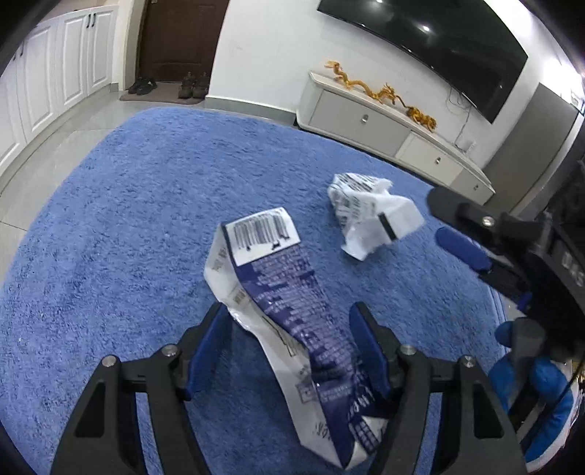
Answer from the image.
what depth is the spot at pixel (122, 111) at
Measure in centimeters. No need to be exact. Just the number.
102
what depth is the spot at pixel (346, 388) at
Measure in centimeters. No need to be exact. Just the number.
9
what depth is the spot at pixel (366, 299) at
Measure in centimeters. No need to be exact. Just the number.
16
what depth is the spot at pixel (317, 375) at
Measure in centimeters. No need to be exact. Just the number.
9
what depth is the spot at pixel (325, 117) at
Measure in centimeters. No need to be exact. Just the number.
104
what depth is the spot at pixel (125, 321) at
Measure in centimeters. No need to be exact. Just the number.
10
